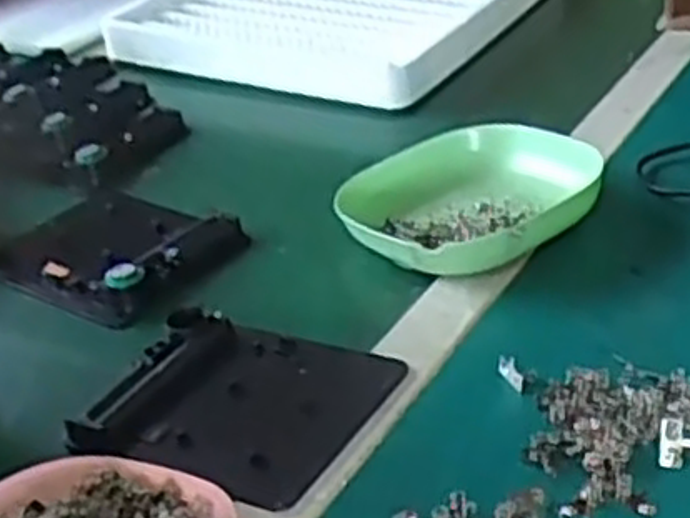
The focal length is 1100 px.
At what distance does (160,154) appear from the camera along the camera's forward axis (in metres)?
0.777

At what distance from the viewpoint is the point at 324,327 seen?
592 mm

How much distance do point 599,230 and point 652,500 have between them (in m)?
0.206

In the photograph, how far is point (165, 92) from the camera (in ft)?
2.821

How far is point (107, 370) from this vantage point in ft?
1.828

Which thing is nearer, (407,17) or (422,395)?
(422,395)

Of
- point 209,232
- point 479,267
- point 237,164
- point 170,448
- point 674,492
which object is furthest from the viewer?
point 237,164

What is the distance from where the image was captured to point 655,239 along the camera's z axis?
611 millimetres

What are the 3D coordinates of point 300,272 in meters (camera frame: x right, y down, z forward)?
(-0.025, 0.008, 0.635)

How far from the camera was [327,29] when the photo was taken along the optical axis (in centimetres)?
88.6

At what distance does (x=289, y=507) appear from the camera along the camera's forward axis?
0.467m

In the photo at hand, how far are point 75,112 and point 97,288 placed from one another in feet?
0.627

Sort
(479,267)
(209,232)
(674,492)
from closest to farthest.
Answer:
(674,492)
(479,267)
(209,232)

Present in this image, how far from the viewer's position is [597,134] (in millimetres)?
736

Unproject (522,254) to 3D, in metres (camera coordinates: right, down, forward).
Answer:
(0.095, -0.003, 0.585)

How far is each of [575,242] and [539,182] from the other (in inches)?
2.65

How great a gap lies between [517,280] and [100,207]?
27.9cm

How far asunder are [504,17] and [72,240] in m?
0.412

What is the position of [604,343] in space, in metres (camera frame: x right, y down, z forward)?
(0.127, 0.042, 0.530)

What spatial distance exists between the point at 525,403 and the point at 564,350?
39mm

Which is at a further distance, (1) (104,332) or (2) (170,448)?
(1) (104,332)

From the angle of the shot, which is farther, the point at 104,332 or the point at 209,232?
the point at 209,232

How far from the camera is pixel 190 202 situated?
71.7 centimetres
